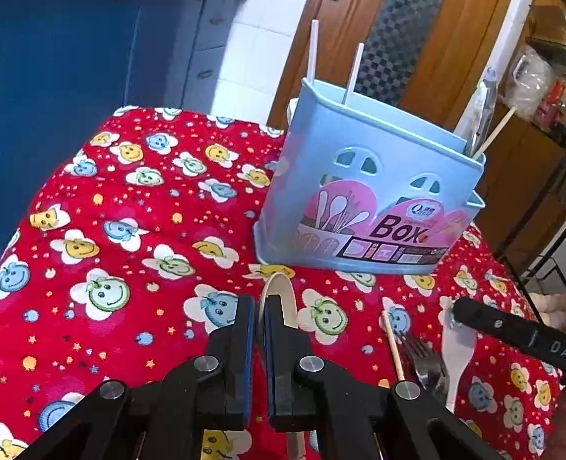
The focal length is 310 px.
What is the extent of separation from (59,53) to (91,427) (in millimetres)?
583

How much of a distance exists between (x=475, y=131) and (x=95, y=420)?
1.108 feet

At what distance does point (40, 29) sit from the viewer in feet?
0.94

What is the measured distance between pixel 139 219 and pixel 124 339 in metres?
0.12

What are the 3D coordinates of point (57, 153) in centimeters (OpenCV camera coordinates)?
(-45.1, -15.4, 48.1)

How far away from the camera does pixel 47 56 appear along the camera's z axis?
337 millimetres

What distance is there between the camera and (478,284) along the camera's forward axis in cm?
29.8

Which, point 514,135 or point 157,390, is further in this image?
point 514,135

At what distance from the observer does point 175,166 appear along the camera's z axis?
1.013ft

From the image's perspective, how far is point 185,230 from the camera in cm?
25.0

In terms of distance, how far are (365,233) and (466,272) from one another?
0.677 ft

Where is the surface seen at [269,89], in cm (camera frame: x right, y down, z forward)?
(-5.7, -66.6, 135.2)

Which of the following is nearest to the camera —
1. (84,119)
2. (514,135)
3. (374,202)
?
(374,202)

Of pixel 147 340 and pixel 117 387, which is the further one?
pixel 147 340

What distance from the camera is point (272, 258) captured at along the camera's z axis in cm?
24.6

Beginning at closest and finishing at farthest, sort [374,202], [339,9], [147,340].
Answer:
[147,340], [374,202], [339,9]

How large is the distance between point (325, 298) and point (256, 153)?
0.756 ft

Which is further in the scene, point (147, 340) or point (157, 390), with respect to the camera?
point (147, 340)

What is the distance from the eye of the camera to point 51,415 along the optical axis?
0.334ft

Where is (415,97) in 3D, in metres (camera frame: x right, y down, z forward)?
(0.630, -0.610, 1.242)

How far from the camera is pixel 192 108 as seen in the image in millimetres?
1171

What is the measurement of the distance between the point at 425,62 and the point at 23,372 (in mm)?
1542

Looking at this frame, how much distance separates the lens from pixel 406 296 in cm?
25.6
